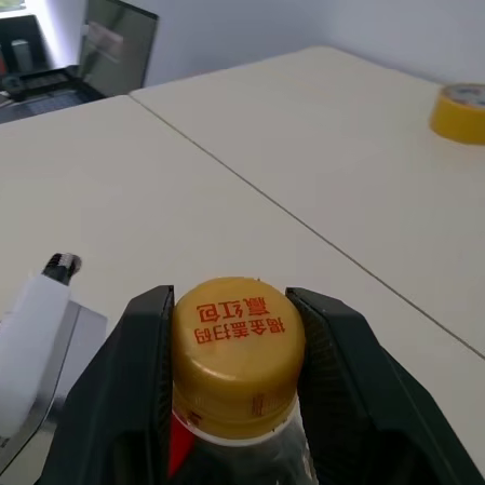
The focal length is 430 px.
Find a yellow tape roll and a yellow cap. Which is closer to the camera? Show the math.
Yellow tape roll: pixel (471, 113), depth ≈ 44.8 cm
Yellow cap: pixel (239, 335), depth ≈ 8.1 cm
Depths: 8.1 < 44.8
Answer: yellow cap
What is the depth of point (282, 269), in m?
0.322
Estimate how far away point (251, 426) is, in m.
0.082
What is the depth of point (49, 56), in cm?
130.0
